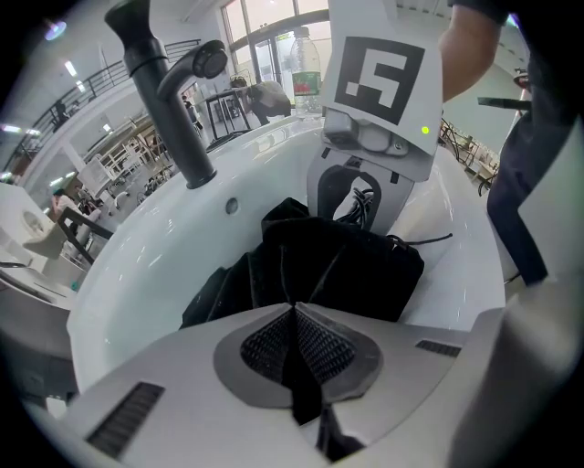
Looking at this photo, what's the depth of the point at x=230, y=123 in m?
2.164 meters.

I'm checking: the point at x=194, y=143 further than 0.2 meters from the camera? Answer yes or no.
No.

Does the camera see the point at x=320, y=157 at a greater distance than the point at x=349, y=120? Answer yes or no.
Yes.

